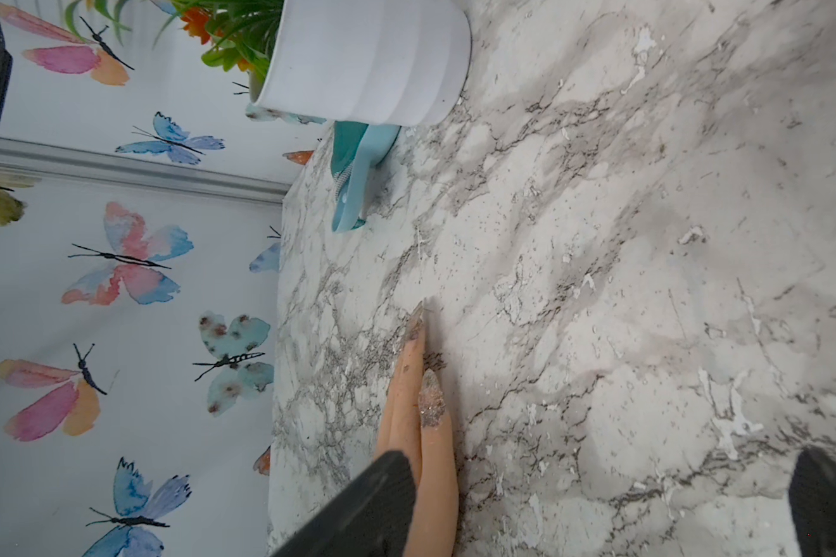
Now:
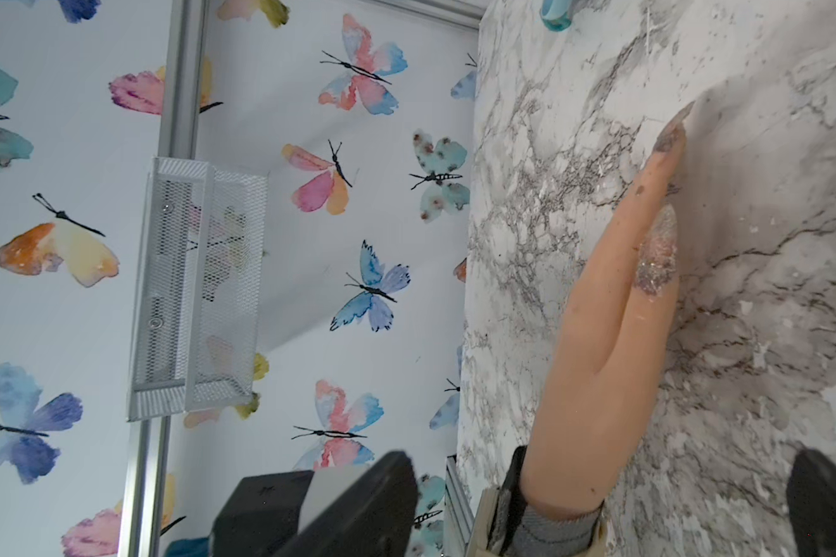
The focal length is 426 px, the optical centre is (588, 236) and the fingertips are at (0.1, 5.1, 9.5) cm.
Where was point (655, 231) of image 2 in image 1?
[426, 386]
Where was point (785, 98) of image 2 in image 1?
[493, 303]
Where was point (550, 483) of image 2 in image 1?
out of view
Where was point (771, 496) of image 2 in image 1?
out of view
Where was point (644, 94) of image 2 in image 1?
[419, 289]
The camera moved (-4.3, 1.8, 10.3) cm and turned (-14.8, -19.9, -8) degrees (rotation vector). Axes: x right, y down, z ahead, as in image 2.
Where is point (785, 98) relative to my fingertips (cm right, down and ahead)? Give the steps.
Match in image 1: (493, 303)
Lens distortion: small
With the camera's turn undone = (493, 303) rotated by (14.8, 19.9, 8) degrees = (643, 188)
Parallax in x = 643 - 785 = -142 px
Pixels from centre = 643 - 588 = 55 px
Depth = (focal length · move right - pixels from centre · move ahead) / parallax = (426 · (-4.3) - 55 · 10.3) / (-142) = (-1831.8 - 566.5) / (-142) = -2398.3 / (-142) = 16.9 cm
Right of the camera ≈ 7.8 cm
Down from the camera ≈ -5.1 cm
From the fingertips = (right, down, depth) - fingertips = (7.8, -5.1, 16.9) - (0.1, 5.1, 9.5) = (7.7, -10.2, 7.4) cm
Between the fingers? no
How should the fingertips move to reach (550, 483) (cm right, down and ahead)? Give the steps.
Match in image 1: out of view, so can't triangulate
Depth ≈ 17.3 cm
Right of the camera ≈ -1.6 cm
Down from the camera ≈ 9.4 cm
From the fingertips = (right, down, depth) - fingertips = (-1.6, 9.4, 17.3) - (0.1, 5.1, 9.5) = (-1.7, 4.3, 7.8) cm
Between the fingers? no
